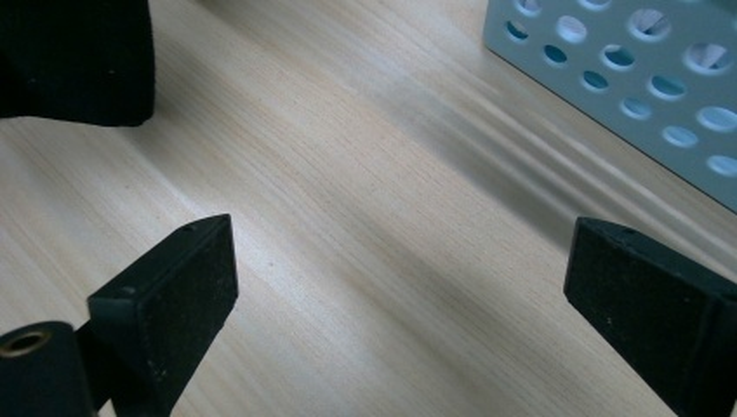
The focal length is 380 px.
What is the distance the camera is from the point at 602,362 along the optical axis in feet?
0.427

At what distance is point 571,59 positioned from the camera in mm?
120

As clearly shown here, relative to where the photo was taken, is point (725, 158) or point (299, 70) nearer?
point (725, 158)

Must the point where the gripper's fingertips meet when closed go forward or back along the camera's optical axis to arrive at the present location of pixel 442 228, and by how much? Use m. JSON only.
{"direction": "forward", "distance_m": 0.032}

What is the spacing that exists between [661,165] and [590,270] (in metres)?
0.080

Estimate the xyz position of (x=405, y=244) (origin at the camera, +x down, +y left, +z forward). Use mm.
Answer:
(14, -15, 145)

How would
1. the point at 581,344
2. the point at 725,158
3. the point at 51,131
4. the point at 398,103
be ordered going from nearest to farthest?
1. the point at 725,158
2. the point at 581,344
3. the point at 398,103
4. the point at 51,131

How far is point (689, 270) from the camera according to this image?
0.066 meters

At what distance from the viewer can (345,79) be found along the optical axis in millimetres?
159

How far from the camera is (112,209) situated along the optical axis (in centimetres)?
16.6

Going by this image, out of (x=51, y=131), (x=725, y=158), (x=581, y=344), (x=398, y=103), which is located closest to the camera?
(x=725, y=158)

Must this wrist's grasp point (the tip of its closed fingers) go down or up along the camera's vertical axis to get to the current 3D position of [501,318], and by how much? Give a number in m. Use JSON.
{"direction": "down", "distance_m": 0.034}

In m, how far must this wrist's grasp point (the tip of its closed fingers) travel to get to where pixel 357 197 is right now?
0.042

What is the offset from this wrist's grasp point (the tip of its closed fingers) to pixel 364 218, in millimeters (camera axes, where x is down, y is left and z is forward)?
(-3, 10, 37)

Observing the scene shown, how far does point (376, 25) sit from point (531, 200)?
0.096 metres

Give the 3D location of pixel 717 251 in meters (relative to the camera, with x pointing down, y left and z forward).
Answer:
(0.015, -0.121, 0.130)

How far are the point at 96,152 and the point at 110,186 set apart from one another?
19mm

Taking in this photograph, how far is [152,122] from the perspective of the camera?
0.169 m

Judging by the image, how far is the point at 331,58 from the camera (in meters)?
0.161

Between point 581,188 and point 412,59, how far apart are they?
83 millimetres

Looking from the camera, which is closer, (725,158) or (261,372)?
(725,158)

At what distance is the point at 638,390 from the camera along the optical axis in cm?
12.8

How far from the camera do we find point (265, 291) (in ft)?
0.496

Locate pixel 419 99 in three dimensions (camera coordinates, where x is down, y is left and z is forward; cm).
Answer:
(-4.4, -2.1, 15.3)

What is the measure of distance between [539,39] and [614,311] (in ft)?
0.288
